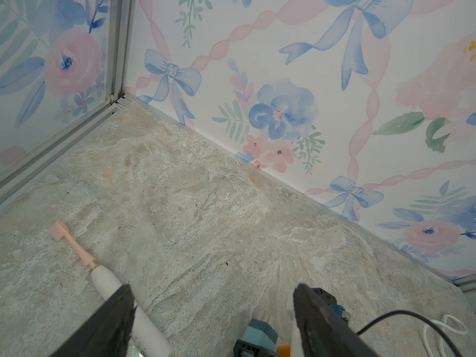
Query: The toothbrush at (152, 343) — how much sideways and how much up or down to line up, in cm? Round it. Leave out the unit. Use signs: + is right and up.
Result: (-8, -20)
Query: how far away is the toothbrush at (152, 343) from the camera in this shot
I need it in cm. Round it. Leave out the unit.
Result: 26
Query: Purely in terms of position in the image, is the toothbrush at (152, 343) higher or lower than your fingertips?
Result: lower
